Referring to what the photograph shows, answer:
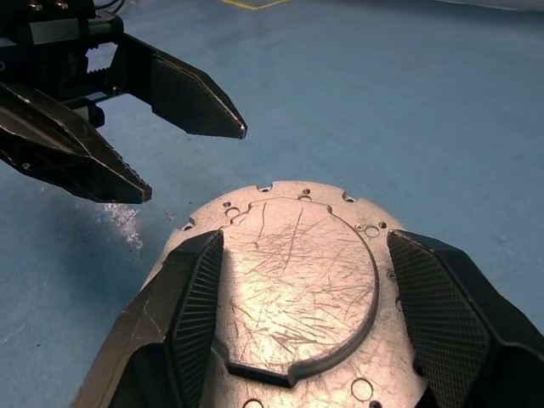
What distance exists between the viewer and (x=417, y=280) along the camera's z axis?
84 millimetres

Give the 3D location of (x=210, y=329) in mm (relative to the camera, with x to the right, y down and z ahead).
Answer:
(-14, 31, 84)

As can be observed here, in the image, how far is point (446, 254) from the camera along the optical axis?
77 millimetres

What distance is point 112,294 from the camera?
0.151 metres

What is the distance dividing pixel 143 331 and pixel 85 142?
5.9 centimetres

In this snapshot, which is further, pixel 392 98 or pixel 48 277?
pixel 392 98

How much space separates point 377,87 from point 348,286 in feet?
0.753

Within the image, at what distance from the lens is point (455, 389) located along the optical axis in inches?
2.60

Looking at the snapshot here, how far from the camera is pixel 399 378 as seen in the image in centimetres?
7.9

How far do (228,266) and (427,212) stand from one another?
115 millimetres

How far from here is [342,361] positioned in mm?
85

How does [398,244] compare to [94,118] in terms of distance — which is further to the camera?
[94,118]

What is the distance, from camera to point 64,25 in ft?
0.402

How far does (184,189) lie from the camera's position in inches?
7.94

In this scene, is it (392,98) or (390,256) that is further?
(392,98)

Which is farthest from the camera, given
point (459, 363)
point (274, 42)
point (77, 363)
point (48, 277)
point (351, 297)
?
point (274, 42)

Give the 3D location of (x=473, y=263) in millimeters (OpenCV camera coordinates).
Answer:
(46, 13, 75)

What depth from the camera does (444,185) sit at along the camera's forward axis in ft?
0.601

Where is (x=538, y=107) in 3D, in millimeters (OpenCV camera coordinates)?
(198, -71, 242)

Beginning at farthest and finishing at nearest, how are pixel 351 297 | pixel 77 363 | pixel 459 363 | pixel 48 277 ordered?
pixel 48 277 → pixel 77 363 → pixel 351 297 → pixel 459 363

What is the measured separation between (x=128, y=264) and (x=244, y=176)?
81 mm

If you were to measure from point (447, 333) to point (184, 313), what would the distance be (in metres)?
0.055

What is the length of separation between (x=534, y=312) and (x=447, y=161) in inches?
3.89
